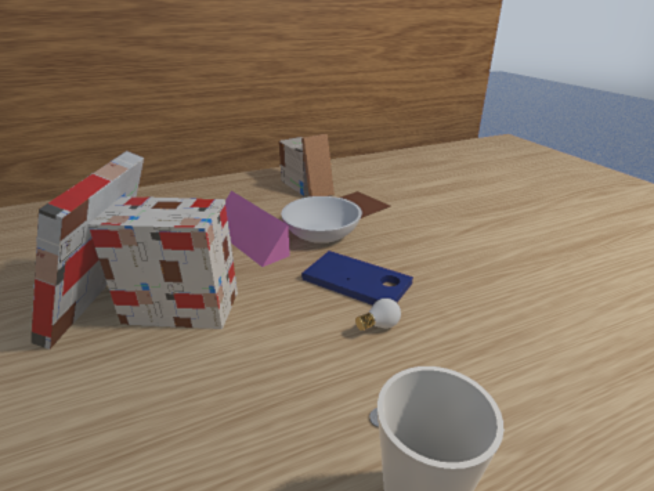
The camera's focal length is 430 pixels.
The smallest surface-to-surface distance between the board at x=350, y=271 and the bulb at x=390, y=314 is 8 mm.
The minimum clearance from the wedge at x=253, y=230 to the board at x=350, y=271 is 43 mm.
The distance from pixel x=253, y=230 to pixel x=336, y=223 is 120 mm.
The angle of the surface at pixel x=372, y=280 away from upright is 89°.
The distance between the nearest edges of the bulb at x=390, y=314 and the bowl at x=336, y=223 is 134 mm.
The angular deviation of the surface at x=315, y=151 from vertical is 13°.
